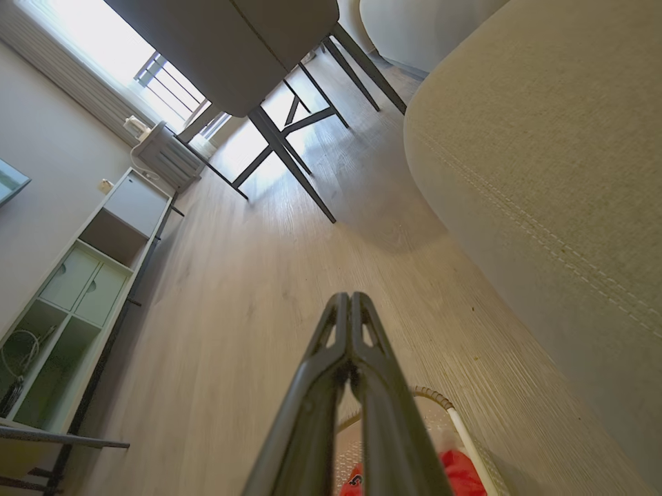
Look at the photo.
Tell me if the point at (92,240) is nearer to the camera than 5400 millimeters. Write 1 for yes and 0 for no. 1
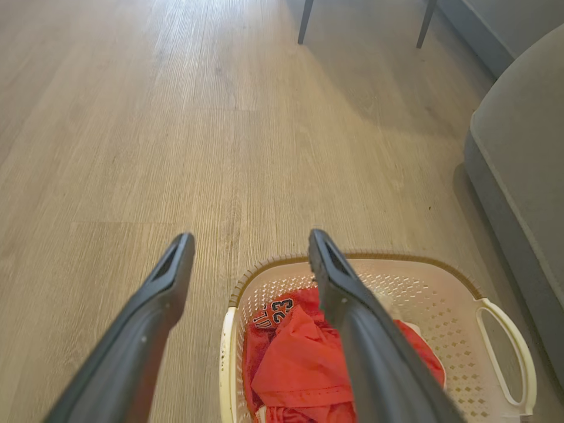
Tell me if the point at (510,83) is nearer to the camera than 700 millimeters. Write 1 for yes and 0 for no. 1
